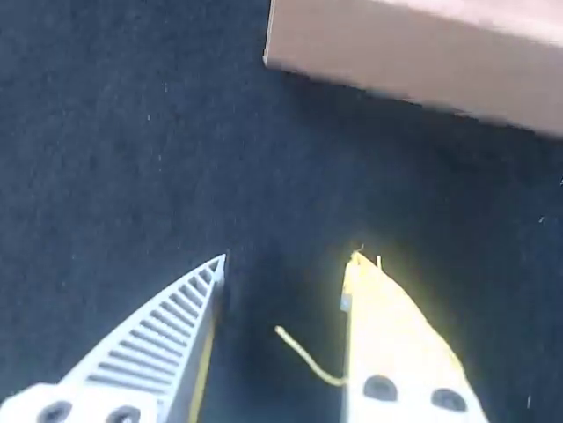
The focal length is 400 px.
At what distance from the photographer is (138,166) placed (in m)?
0.160

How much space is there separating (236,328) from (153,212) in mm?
54

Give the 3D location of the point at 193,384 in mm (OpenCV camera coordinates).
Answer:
(-17, 40, 90)

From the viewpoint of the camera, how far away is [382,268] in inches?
6.25

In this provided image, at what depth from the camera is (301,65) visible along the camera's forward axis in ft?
0.553

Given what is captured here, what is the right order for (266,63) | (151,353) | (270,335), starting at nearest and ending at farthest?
1. (151,353)
2. (270,335)
3. (266,63)

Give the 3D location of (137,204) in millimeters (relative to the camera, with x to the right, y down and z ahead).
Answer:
(-52, -1, 156)

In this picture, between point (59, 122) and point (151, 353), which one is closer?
point (151, 353)

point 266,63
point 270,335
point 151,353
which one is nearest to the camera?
point 151,353

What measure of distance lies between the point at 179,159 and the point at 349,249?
0.256ft

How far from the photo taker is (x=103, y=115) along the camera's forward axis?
166 millimetres

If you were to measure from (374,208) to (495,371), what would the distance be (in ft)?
0.251

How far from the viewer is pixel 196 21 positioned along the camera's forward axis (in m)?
0.186

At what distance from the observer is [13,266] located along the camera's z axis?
145mm

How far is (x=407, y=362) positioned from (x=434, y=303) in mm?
80

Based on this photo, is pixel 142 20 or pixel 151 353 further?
pixel 142 20

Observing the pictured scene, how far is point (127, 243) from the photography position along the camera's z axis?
15.1 cm

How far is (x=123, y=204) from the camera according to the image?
155 millimetres

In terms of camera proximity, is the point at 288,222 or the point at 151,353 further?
the point at 288,222

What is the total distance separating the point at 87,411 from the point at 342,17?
13.2 centimetres

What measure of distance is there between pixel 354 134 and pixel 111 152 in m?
0.102

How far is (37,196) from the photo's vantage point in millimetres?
153

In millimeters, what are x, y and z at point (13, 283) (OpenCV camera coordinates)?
(-92, 28, 144)
